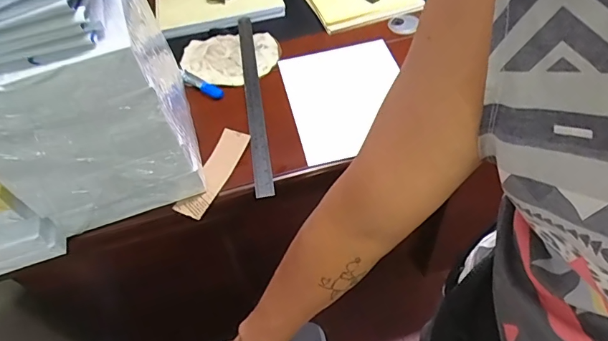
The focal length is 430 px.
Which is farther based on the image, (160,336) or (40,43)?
(160,336)

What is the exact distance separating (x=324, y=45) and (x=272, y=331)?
1.949 feet

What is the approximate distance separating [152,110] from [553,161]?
1.414 ft

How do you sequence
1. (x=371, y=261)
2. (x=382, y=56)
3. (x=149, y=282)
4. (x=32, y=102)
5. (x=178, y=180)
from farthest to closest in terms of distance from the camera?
1. (x=149, y=282)
2. (x=382, y=56)
3. (x=178, y=180)
4. (x=32, y=102)
5. (x=371, y=261)

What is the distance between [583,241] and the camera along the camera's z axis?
217mm

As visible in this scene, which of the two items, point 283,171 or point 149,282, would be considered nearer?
point 283,171

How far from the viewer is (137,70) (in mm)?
463

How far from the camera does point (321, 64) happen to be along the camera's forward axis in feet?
2.779

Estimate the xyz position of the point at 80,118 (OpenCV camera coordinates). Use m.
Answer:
(-0.250, -0.058, 0.475)

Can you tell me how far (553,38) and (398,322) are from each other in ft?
3.695

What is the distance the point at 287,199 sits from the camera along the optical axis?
67.3 cm

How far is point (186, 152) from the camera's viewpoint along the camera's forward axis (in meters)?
0.580

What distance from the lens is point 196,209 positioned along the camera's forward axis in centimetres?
63.4

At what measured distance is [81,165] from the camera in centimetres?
52.7

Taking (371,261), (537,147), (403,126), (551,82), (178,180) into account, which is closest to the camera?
(551,82)

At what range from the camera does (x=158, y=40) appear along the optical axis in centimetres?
88.4

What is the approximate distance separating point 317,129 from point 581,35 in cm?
76.4

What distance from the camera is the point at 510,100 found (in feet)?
0.670

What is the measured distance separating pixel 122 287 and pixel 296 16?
0.801 metres

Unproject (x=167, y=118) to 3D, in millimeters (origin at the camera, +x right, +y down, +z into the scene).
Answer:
(-170, -65, 528)

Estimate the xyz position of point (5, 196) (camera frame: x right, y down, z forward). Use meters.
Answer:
(-0.378, 0.033, 0.538)

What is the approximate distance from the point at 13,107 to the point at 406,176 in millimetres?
402

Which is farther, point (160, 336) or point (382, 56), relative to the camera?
point (160, 336)
